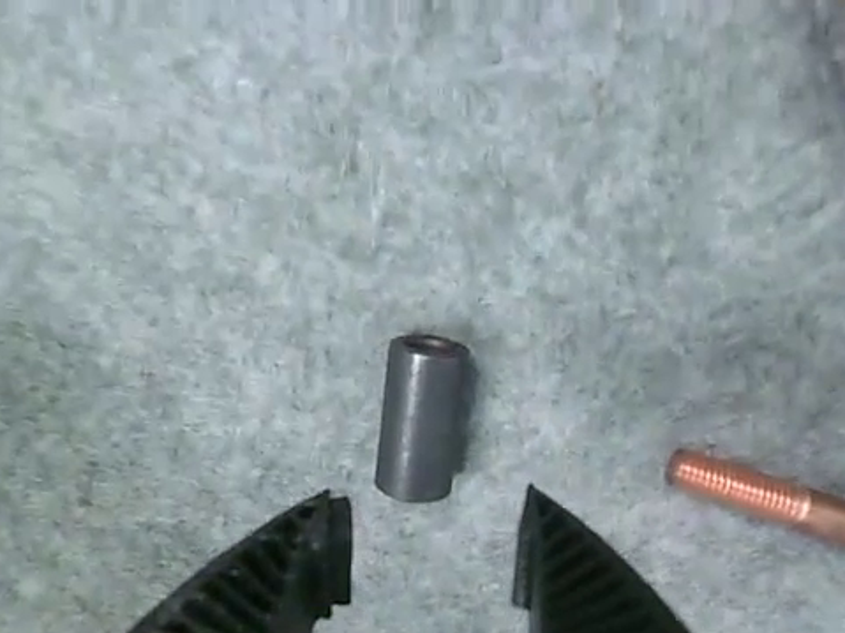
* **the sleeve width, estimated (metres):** 0.02
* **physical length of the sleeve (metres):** 0.04
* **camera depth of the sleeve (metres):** 0.17
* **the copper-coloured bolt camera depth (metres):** 0.17
